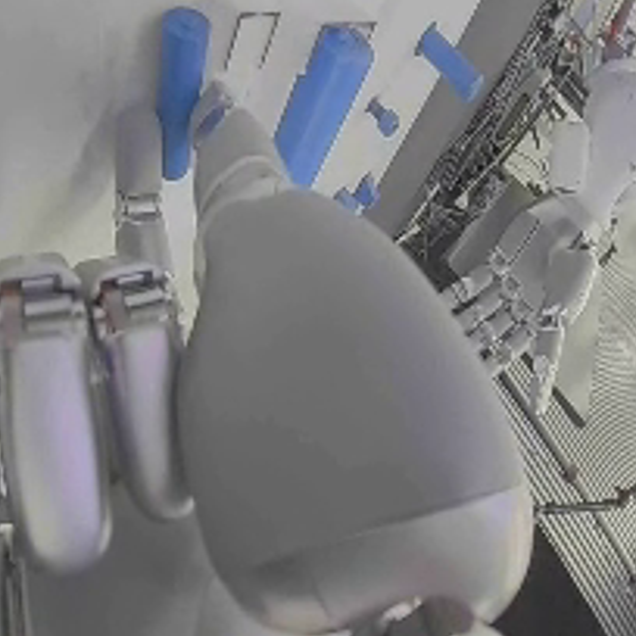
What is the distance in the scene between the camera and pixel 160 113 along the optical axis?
12.3cm

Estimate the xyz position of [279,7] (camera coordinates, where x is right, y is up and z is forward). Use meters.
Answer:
(-0.012, 0.093, 0.140)

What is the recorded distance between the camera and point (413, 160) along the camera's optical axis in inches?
19.61

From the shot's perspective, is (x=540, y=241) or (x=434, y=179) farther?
(x=434, y=179)

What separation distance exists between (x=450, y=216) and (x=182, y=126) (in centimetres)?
88.1

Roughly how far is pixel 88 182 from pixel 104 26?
0.164 feet

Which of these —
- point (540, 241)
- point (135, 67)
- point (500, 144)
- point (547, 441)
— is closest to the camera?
point (135, 67)

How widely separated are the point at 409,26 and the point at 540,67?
598 millimetres

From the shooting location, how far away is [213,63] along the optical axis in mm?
134

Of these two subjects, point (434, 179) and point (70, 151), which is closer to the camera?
point (70, 151)

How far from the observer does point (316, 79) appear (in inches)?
5.90

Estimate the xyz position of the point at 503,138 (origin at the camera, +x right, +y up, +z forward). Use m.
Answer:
(0.352, 0.248, 0.720)

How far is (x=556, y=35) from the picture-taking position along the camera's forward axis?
606 mm

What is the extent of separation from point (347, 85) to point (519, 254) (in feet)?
1.009

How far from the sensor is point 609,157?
1.054 ft

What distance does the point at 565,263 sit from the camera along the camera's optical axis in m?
0.354

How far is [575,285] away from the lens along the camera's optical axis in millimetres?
343
